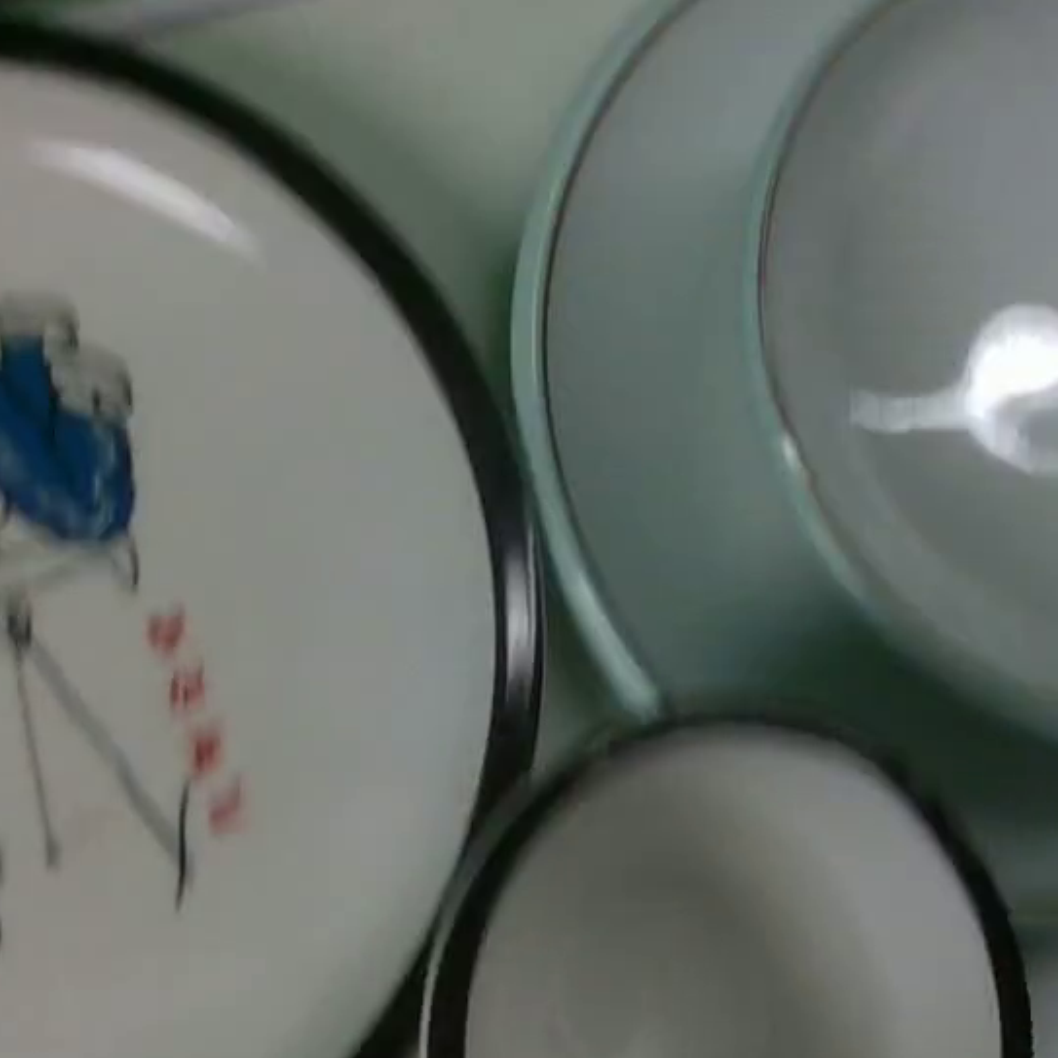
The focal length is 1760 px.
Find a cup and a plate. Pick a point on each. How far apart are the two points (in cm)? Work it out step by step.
Cup: at (727, 986), depth ≈ 23.6 cm
Plate: at (34, 587), depth ≈ 27.4 cm
Gap across the image ≈ 12.1 cm
Depth gap = 27.4 - 23.6 = 3.8 cm
Straight-line distance = √(gap across the image² + depth gap²) = √(12.1² + 3.8²) = 12.7 cm
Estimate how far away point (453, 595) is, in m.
0.280
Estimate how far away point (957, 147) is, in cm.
29.6
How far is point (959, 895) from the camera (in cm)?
22.8
